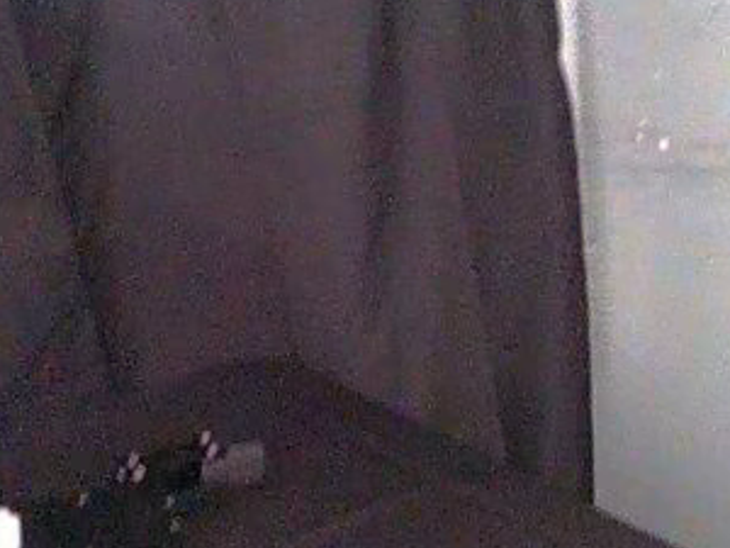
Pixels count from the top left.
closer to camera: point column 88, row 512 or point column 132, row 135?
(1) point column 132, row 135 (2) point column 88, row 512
2
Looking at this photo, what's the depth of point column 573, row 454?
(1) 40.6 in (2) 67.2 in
1
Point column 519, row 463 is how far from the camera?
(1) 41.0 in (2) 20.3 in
1
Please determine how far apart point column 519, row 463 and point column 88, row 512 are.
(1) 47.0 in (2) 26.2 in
2
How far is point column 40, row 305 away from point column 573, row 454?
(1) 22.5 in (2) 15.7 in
1
